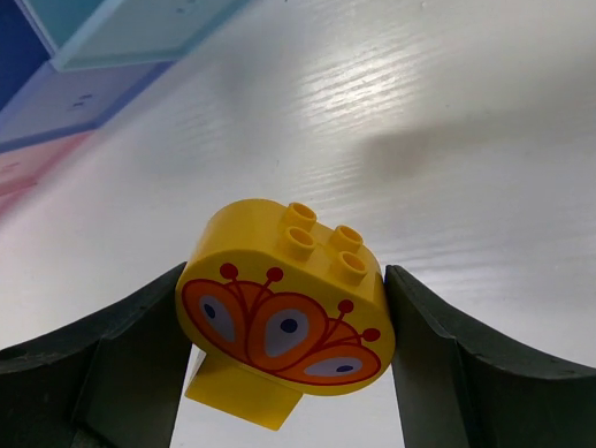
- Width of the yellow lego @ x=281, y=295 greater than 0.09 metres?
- No.
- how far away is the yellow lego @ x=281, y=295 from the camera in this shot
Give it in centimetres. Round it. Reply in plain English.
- Relative to the camera, the yellow lego @ x=281, y=295 sits at a depth of 11 centimetres.
